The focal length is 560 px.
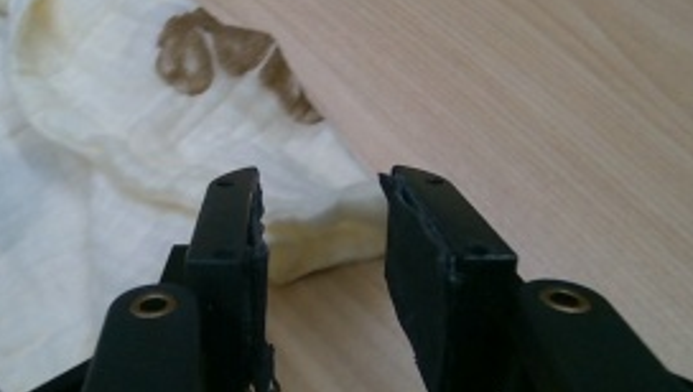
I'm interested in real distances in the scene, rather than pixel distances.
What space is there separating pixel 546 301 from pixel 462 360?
0.042 ft

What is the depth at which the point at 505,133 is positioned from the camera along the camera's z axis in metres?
0.194

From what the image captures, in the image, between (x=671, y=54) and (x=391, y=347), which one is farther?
(x=671, y=54)

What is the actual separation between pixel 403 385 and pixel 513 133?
9.2 cm

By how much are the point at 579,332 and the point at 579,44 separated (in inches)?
6.90

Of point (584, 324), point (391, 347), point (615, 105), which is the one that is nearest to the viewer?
point (584, 324)

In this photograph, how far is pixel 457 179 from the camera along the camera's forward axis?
7.23 inches

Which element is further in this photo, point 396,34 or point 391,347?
point 396,34

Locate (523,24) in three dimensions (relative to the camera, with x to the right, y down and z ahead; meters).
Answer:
(0.067, -0.066, 0.219)

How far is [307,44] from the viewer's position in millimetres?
208

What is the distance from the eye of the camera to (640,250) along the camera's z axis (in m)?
0.176

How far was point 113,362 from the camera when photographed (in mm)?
58

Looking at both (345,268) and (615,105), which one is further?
(615,105)

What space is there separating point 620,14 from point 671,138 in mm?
58

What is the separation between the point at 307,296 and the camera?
0.161 m

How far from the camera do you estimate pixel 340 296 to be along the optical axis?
0.162 m

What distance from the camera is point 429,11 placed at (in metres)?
0.220

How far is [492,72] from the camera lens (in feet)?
0.676

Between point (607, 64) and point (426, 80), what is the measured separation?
2.61 inches

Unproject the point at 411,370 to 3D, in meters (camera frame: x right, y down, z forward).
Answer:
(0.017, 0.047, 0.153)

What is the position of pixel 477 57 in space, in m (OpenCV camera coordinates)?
(0.048, -0.051, 0.209)

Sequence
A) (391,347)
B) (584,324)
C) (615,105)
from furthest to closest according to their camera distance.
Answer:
(615,105), (391,347), (584,324)
